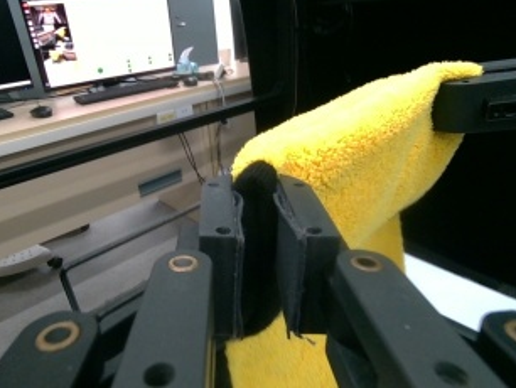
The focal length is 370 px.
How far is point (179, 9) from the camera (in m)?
4.360
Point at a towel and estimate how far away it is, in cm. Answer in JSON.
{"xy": [361, 147], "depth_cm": 12.6}
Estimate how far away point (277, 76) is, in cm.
141.8
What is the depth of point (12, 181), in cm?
88.9
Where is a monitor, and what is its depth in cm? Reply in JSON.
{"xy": [100, 32], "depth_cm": 152.1}
